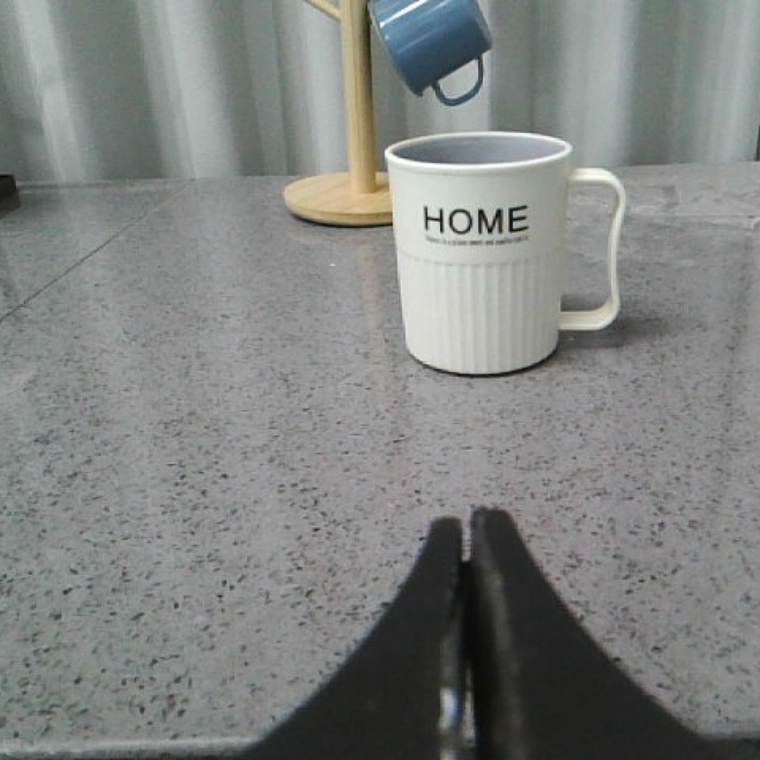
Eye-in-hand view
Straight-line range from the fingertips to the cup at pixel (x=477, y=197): 21 cm.
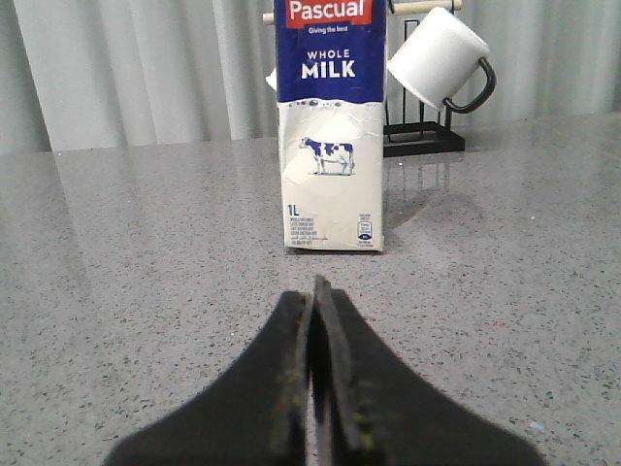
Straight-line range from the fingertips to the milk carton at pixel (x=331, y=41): 24 cm.
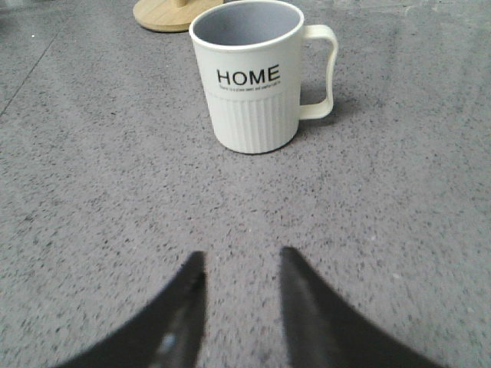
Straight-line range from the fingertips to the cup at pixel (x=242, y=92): 16 cm.
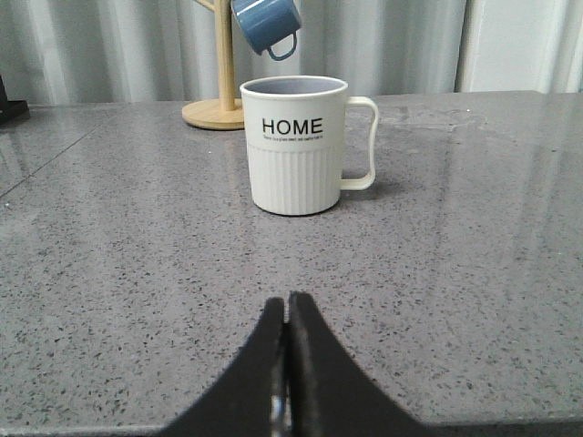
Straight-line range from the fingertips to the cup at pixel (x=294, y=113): 21 cm.
